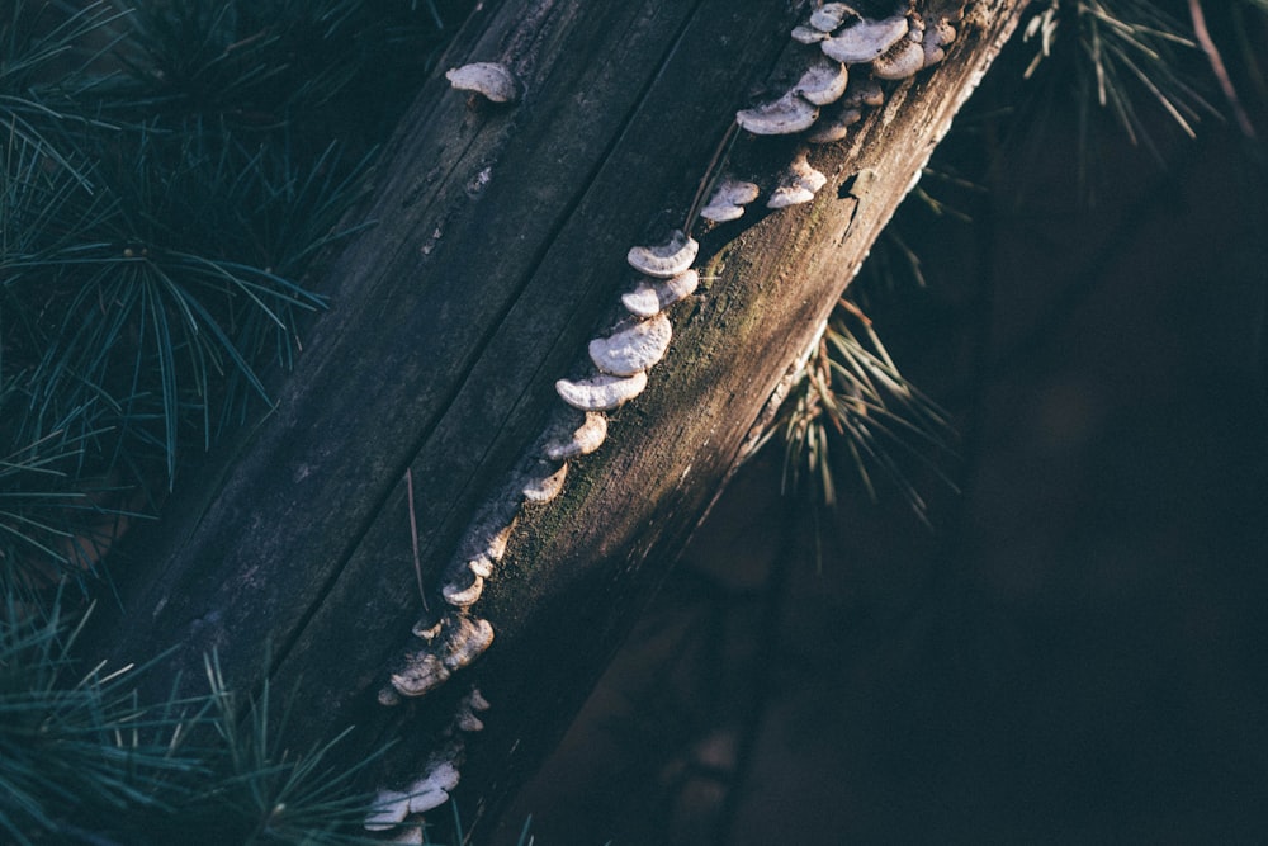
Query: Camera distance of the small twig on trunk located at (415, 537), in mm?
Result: Roughly 439 mm.
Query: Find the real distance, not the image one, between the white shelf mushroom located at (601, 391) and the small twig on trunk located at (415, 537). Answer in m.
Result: Somewhere around 0.106 m.
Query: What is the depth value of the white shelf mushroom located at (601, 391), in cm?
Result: Close to 42.2 cm.
